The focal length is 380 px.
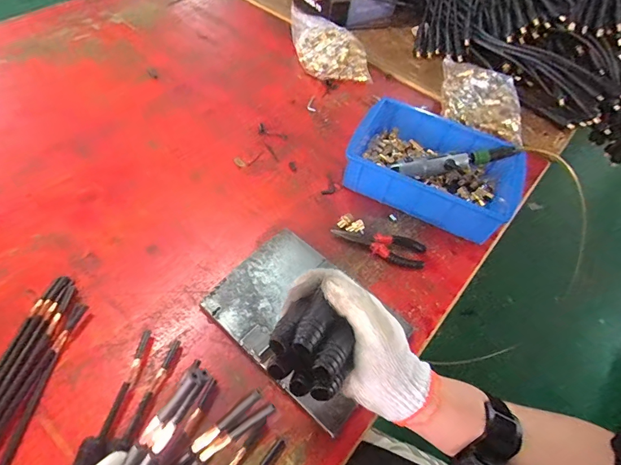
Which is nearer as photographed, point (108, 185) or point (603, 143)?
point (108, 185)

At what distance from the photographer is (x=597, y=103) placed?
91.4 centimetres

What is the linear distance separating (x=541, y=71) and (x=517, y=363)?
1.054 metres

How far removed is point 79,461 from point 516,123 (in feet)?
3.263

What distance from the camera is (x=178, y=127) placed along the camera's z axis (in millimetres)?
764

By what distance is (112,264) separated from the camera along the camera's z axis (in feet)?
1.856

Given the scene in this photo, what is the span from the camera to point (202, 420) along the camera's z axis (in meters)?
0.445

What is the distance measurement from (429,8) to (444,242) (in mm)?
739

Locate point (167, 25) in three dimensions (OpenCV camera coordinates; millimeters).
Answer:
(-366, -526, 965)

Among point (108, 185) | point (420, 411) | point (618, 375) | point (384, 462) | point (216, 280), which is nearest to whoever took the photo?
point (420, 411)

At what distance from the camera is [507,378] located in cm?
147.5

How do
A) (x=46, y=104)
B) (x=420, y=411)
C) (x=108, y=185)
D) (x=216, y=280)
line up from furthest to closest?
1. (x=46, y=104)
2. (x=108, y=185)
3. (x=216, y=280)
4. (x=420, y=411)

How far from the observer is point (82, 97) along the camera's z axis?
0.799 metres

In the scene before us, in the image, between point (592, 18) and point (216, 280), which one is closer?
point (216, 280)

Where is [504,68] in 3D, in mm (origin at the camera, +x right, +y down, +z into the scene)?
(482, -409, 978)

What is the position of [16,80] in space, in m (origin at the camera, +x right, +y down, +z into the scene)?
(-0.634, -0.326, 0.797)

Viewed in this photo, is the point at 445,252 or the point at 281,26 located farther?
the point at 281,26

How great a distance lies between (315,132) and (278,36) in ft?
1.255

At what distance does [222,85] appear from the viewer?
2.861 ft

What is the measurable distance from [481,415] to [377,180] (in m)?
0.426

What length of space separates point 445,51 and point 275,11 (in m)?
0.480

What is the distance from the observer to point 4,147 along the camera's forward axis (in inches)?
26.63

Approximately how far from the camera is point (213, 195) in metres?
0.674
